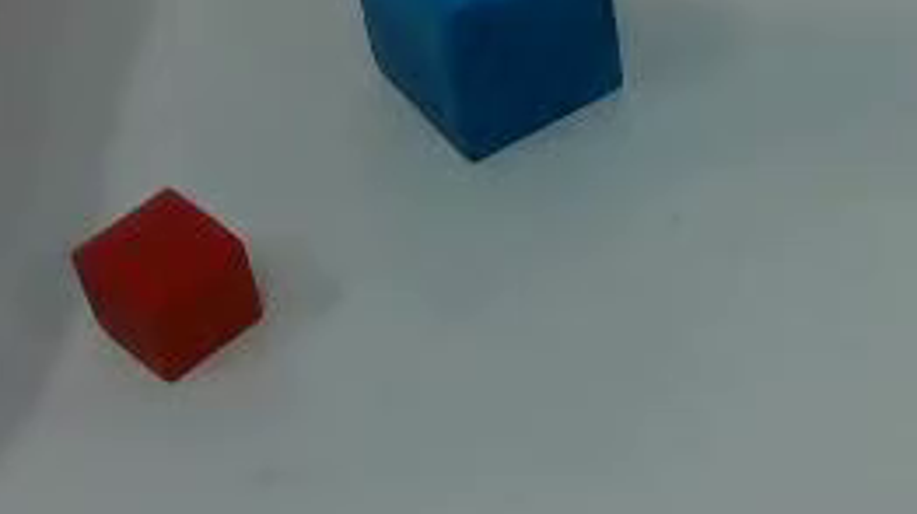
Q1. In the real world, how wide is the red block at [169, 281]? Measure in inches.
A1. Around 1.5 inches across.

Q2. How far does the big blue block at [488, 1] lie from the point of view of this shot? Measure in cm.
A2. It's about 52.4 centimetres away.

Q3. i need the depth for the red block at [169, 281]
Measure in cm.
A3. 49.7 centimetres.

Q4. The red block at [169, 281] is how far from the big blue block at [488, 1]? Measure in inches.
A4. About 4.1 inches, straight-line.

